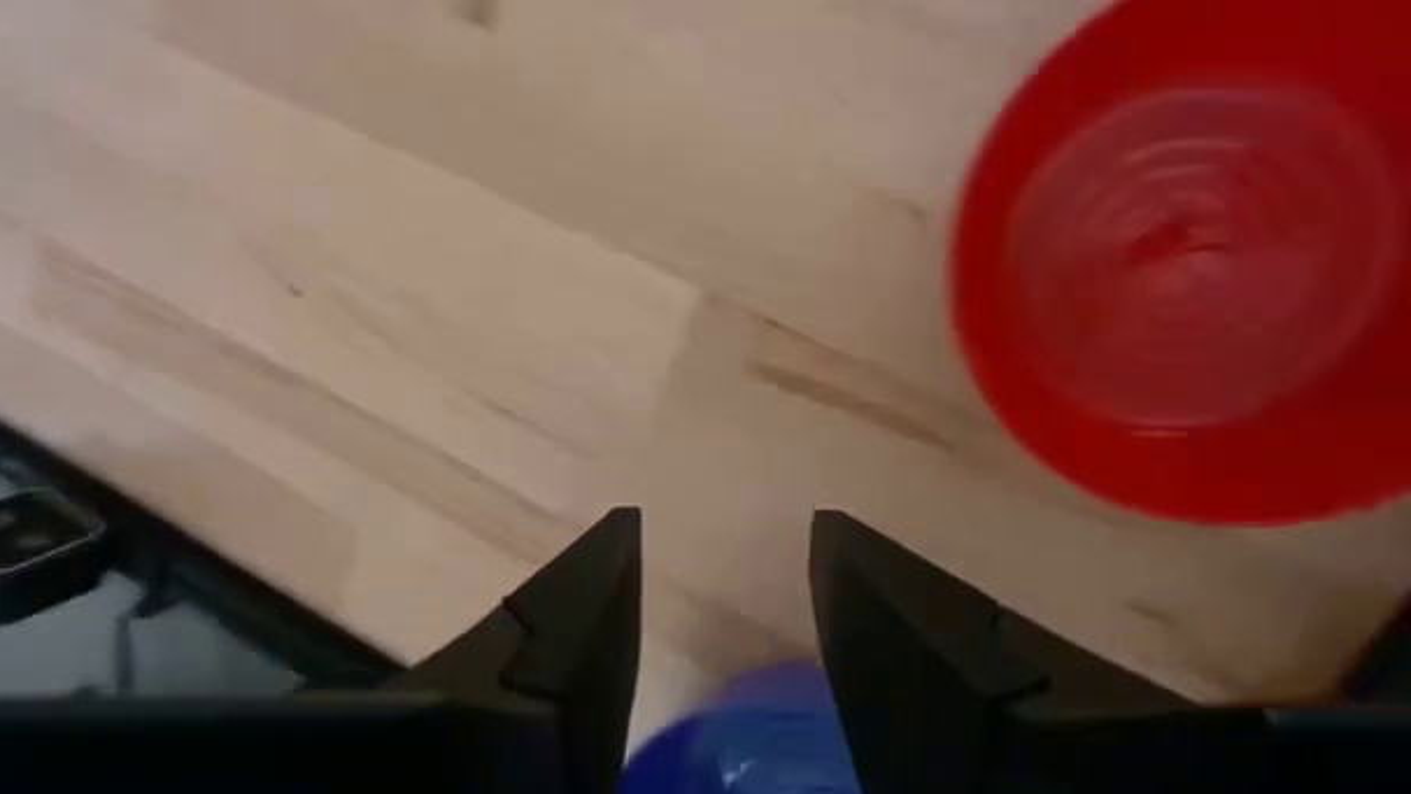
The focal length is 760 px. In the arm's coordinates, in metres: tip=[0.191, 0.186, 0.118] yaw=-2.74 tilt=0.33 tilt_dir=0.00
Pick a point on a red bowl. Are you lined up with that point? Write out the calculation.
Red bowl: at (1190, 280)
Going straight down, the gripper lands at: (827, 389)
Offset right in the picture ≈ 0.091 m
Offset up in the picture ≈ 0.034 m
Picture right, in the arm's axes = (cos(yaw), sin(yaw)) = (cos(-2.74), sin(-2.74)) = (-0.920, -0.391)
Picture up, in the arm's axes = (-sin(yaw), cos(yaw)) = (0.391, -0.920)
Move = offset right × picture right + offset up × picture up = 0.091 × (-0.920, -0.391) + 0.034 × (0.391, -0.920) = (-0.070, -0.067) m
New position = tip + move = (0.191, 0.186) + (-0.070, -0.067) = (0.121, 0.119) m
Length of the move = √((-0.070)² + (-0.067)²) = 0.097 m
Lined up (within 0.02 m)? 0.097 ≥ 0.02, so no
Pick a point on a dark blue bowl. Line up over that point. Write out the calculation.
Dark blue bowl: at (757, 743)
Going straight down, the gripper lands at: (827, 389)
Offset right in the picture ≈ -0.016 m
Offset up in the picture ≈ -0.119 m
Picture right, in the arm's axes = (cos(yaw), sin(yaw)) = (cos(-2.74), sin(-2.74)) = (-0.920, -0.391)
Picture up, in the arm's axes = (-sin(yaw), cos(yaw)) = (0.391, -0.920)
Move = offset right × picture right + offset up × picture up = -0.016 × (-0.920, -0.391) + (-0.119) × (0.391, -0.920) = (-0.032, 0.116) m
New position = tip + move = (0.191, 0.186) + (-0.032, 0.116) = (0.159, 0.302) m
Length of the move = √((-0.032)² + 0.116²) = 0.120 m
Lined up already (within 0.02 m)? 0.120 ≥ 0.02, so no
